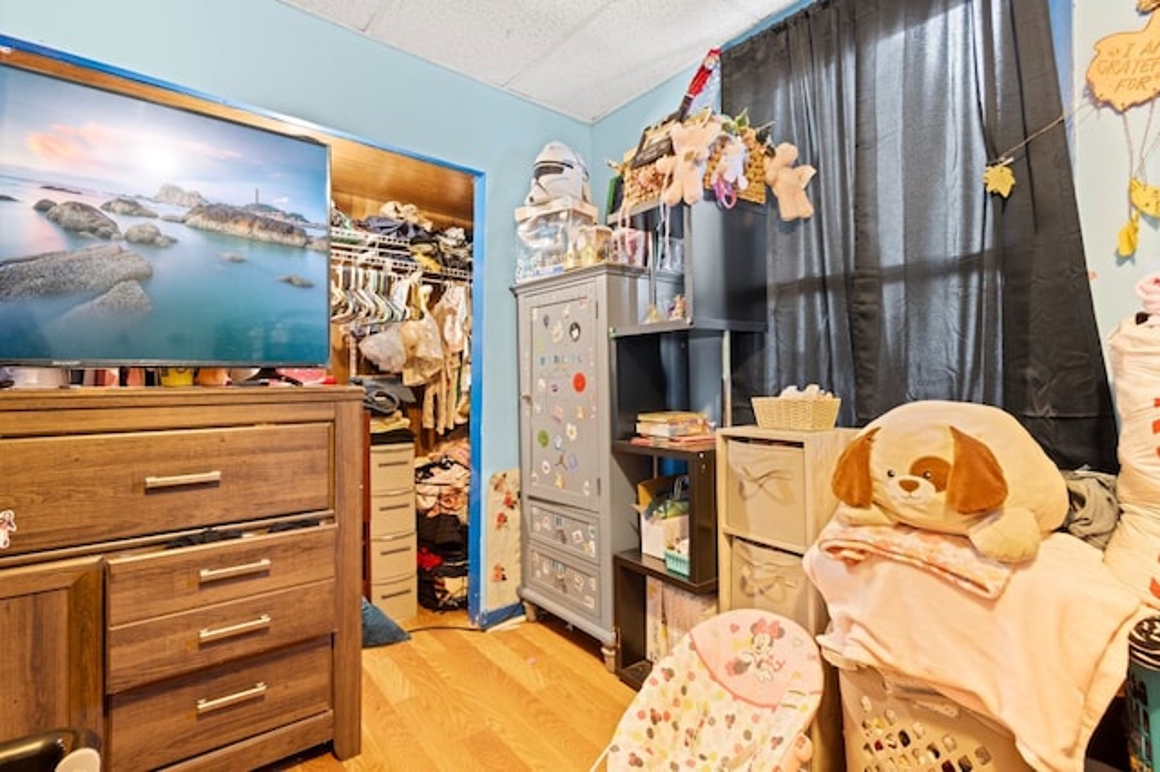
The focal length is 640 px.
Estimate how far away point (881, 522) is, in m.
1.352
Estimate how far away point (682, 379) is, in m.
2.267
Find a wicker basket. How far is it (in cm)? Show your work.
Location: (796, 412)
Opposite edges: (754, 412), (836, 414)
Span in the image = √((836 − 754)² + (414 − 412)²) = 82 px
True span ≈ 21.2 cm
Depth = focal length × true span ÷ span in the image = 640 × 21.2 ÷ 82 = 165.5 cm
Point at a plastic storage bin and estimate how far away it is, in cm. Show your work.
Location: (550, 236)
Opposite edges: (515, 279), (579, 202)
Span in the image = √((579 − 515)² + (279 − 202)²) = 100 px
True span ≈ 36.8 cm
Depth = focal length × true span ÷ span in the image = 640 × 36.8 ÷ 100 = 235.5 cm
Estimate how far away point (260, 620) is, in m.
1.517
